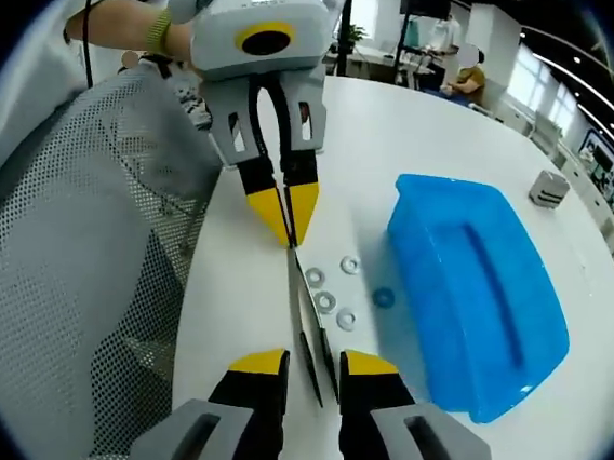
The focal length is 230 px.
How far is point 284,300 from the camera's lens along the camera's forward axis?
0.478ft

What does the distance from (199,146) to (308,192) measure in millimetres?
147

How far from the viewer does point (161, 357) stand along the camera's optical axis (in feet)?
0.406

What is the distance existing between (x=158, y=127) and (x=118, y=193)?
0.247 ft

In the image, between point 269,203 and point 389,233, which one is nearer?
point 269,203

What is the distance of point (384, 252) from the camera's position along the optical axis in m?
0.174

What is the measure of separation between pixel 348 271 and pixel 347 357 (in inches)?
3.02

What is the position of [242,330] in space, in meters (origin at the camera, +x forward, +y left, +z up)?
(0.131, 0.041, -0.063)

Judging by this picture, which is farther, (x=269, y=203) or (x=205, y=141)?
(x=205, y=141)

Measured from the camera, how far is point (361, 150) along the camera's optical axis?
0.890ft

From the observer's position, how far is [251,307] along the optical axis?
14.1 centimetres

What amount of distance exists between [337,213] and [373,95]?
1.381 ft

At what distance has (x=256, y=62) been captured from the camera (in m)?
0.098

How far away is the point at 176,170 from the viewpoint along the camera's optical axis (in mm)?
187

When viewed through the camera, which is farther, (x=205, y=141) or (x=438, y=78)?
(x=438, y=78)

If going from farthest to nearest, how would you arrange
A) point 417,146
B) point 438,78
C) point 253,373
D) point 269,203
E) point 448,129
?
point 438,78 → point 448,129 → point 417,146 → point 269,203 → point 253,373

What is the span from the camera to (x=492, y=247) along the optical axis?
0.162m

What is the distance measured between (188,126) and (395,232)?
0.734 ft

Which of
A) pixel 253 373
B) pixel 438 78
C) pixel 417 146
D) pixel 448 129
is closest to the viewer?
pixel 253 373

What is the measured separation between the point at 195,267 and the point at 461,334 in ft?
0.581

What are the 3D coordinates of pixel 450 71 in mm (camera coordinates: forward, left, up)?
(1457, -1339, 1533)

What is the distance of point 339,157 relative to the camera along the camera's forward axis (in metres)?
0.257

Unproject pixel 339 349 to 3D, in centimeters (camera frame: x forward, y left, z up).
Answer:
(12.6, -2.0, -7.3)
